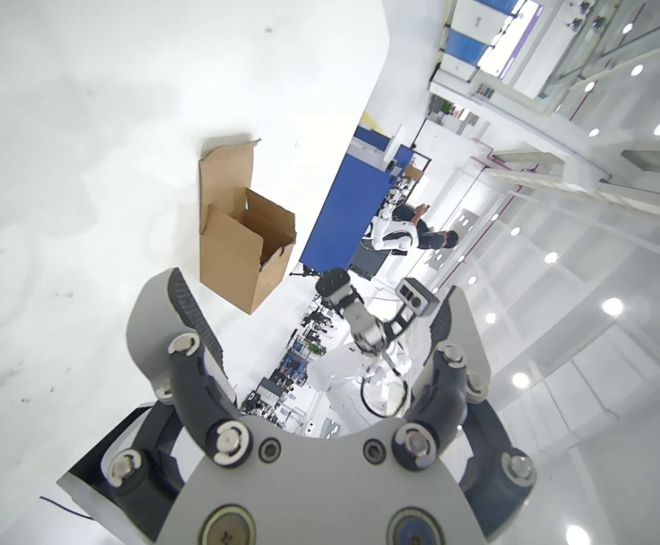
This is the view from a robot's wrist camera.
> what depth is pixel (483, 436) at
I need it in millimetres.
Looks like 72 millimetres.
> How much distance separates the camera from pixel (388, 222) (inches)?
It's about 90.1 inches away.
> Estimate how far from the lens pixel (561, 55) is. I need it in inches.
Roughly 148.0 inches.
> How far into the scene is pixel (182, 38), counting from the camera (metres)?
It's roughly 0.141 metres from the lens.
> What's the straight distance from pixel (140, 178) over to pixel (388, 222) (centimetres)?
Looks like 229.6 centimetres.
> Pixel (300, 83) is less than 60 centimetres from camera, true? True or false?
True.
